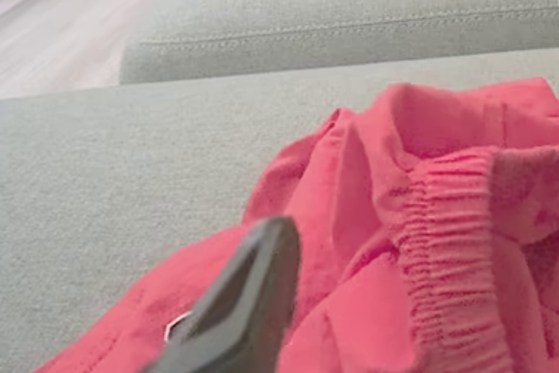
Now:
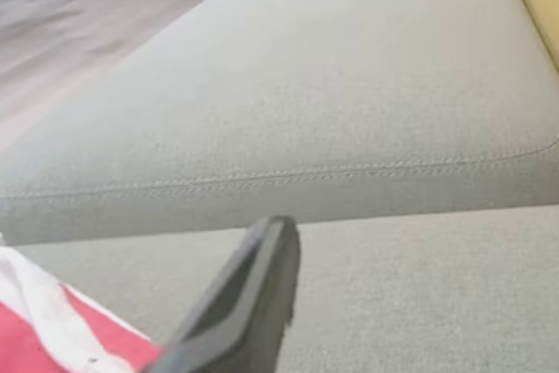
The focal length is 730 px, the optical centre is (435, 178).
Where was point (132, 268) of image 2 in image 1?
[307, 90]
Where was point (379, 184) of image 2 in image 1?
[507, 26]
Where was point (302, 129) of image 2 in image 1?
out of view
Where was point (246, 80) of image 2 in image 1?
out of view
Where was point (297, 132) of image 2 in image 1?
out of view
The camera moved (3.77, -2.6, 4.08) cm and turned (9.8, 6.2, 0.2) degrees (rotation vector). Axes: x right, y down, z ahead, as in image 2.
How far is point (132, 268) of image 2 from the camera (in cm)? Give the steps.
Match in image 1: (307, 90)
Lens distortion: small
With the camera's turn undone = (307, 90) rotated by (-9.8, -6.2, -0.2) degrees = (224, 215)
Disparity in x = 224 − 132 = 92 px
Pixels from centre = 224 − 435 = -211 px
Depth = (focal length × move right − pixels from centre × move ahead) ÷ disparity = (730 × 3.77 − (-211) × 4.08) ÷ 92 = (2752.1 − (-860.88)) ÷ 92 = 3612.98 ÷ 92 = 39.3 cm
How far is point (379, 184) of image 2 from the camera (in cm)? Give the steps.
Match in image 1: (507, 26)
Lens distortion: small
With the camera's turn undone = (507, 26) rotated by (-9.8, -6.2, -0.2) degrees = (427, 153)
Disparity in x = 427 − 379 = 48 px
Pixels from centre = 427 − 435 = -8 px
Depth = (focal length × move right − pixels from centre × move ahead) ÷ disparity = (730 × 3.77 − (-8) × 4.08) ÷ 48 = (2752.1 − (-32.64)) ÷ 48 = 2784.74 ÷ 48 = 58.0 cm
